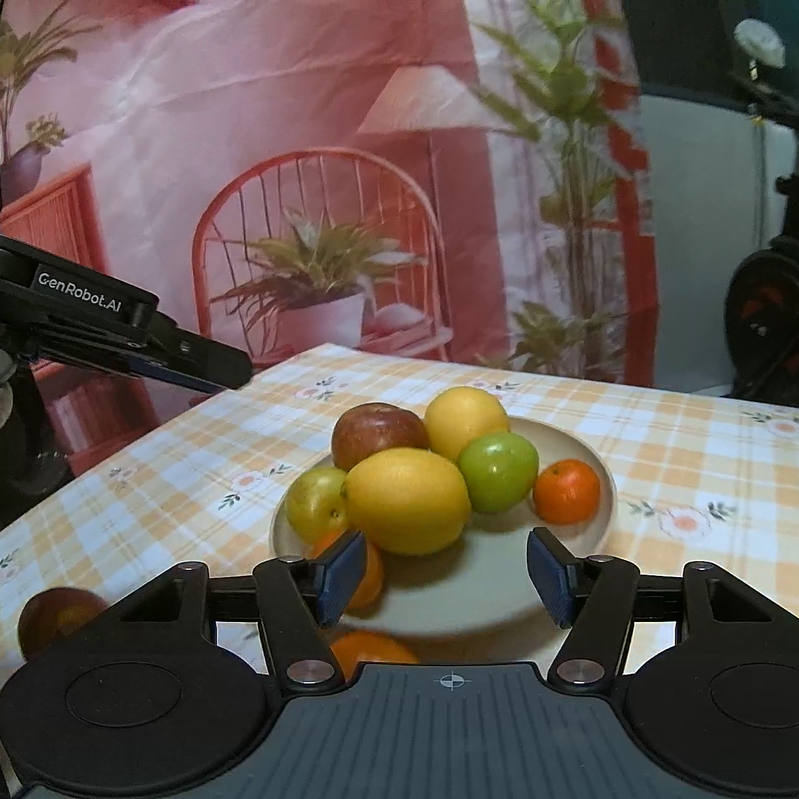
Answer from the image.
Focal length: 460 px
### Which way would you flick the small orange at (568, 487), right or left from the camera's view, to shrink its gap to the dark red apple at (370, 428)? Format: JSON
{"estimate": "left"}

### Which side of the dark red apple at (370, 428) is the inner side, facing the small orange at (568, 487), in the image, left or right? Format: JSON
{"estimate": "right"}

